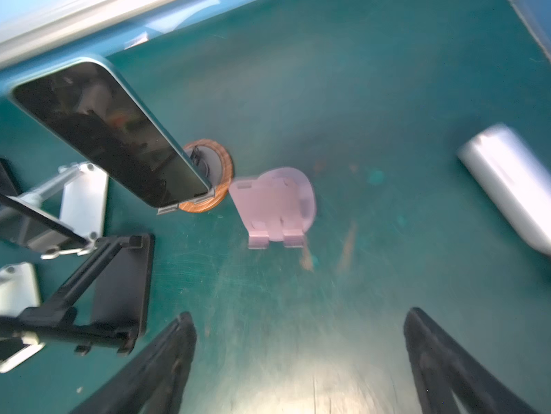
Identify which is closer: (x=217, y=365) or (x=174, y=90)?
(x=217, y=365)

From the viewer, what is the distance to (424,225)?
9.49 inches

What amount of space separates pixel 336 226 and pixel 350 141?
0.098m

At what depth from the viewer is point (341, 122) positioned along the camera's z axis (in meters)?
0.281

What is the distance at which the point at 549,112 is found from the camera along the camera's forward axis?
8.86 inches

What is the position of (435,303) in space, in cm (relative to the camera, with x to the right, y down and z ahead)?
(16.3, 9.1, 22.8)

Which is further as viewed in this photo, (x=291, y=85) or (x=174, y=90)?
(x=174, y=90)

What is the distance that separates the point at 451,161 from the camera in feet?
0.799

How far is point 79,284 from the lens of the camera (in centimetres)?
25.3

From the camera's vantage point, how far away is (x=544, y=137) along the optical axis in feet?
0.732

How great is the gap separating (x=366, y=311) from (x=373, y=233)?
77 mm

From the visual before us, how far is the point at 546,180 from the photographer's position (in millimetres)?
190

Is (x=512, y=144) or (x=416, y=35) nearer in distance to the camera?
(x=512, y=144)

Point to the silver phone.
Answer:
[111, 131]

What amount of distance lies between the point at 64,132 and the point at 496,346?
40.8 cm

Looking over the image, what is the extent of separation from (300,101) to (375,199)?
15.3cm

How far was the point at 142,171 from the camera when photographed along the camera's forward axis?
8.79 inches

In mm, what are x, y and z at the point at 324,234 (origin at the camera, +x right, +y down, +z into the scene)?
(57, 28, 266)
